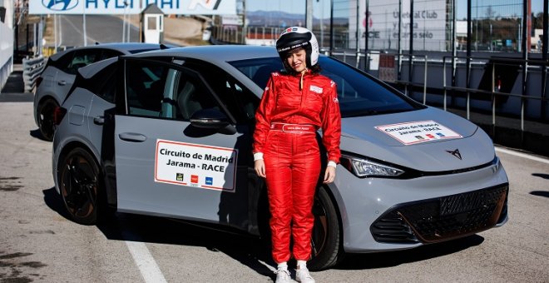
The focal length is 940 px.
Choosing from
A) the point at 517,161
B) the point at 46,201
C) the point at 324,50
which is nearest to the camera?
the point at 46,201

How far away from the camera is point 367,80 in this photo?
24.9 feet

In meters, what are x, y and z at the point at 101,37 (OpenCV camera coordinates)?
(-13.95, -8.37, 75.69)

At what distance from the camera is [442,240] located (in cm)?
609

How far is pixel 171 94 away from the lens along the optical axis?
7.17m

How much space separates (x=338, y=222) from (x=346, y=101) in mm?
1326

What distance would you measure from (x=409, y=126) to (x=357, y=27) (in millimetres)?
16408

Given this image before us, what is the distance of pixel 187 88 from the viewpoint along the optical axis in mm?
7129

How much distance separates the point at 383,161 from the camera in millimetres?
5918

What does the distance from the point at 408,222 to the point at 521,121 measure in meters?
7.59

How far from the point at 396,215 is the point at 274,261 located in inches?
35.3

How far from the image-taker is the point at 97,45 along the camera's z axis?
1434 centimetres

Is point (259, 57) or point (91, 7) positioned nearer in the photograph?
point (259, 57)

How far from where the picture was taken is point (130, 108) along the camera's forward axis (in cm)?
737

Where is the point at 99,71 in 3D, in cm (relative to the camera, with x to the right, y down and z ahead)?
(-152, -60, 813)

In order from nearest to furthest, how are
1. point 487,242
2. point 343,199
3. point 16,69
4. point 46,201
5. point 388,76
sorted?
point 343,199, point 487,242, point 46,201, point 388,76, point 16,69

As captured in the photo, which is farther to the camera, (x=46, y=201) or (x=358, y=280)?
(x=46, y=201)

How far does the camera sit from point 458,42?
18438mm

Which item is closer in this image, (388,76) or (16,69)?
(388,76)

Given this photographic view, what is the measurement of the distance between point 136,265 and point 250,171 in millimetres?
1084

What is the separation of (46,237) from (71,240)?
9.8 inches

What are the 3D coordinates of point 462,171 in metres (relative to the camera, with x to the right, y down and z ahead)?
(1.23, 0.19, 6.11)

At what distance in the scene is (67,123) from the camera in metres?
8.00
